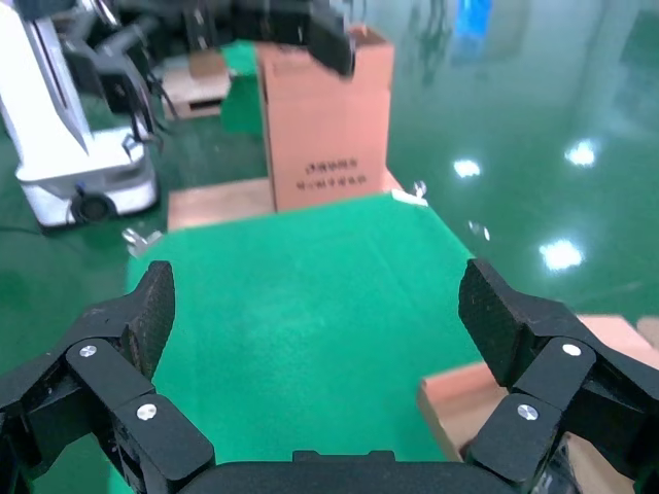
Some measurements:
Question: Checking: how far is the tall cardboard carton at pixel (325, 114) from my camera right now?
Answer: approx. 1.49 meters

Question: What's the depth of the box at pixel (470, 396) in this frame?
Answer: approx. 0.55 meters

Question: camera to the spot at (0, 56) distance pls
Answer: approx. 1.69 meters

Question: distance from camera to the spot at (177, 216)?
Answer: approx. 2.09 meters

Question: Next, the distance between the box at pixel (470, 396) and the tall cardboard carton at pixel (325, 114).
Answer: approx. 1.14 meters

